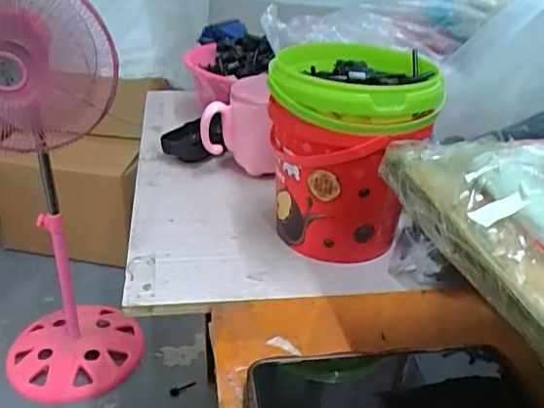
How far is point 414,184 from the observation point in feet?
0.998

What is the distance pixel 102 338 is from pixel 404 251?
40.40 inches

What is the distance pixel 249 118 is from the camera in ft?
1.774

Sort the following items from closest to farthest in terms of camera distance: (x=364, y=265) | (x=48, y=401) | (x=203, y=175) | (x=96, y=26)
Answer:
(x=364, y=265)
(x=203, y=175)
(x=96, y=26)
(x=48, y=401)

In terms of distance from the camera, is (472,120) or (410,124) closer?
(410,124)

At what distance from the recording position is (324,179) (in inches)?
16.47

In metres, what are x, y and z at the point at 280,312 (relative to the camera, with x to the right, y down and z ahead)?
(0.006, 0.080, 0.404)

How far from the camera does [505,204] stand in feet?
0.843

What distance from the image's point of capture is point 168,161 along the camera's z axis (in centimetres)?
60.5

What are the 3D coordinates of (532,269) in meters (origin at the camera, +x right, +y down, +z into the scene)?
(0.107, 0.027, 0.226)

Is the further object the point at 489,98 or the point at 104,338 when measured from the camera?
the point at 104,338

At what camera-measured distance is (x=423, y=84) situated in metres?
0.391

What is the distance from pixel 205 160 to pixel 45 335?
36.15 inches

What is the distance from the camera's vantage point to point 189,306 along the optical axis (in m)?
0.412

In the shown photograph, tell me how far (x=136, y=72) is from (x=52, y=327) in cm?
77.2

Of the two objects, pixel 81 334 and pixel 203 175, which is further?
pixel 81 334

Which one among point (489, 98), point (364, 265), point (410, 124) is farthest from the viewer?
point (489, 98)

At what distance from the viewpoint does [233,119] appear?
55.2cm

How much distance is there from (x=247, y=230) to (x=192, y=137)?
0.596 feet

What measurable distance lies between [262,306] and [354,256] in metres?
0.095

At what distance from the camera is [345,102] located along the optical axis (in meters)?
0.380

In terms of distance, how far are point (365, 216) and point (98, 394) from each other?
99.4 cm

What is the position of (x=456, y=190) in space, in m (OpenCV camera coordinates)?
(0.094, -0.007, 0.281)
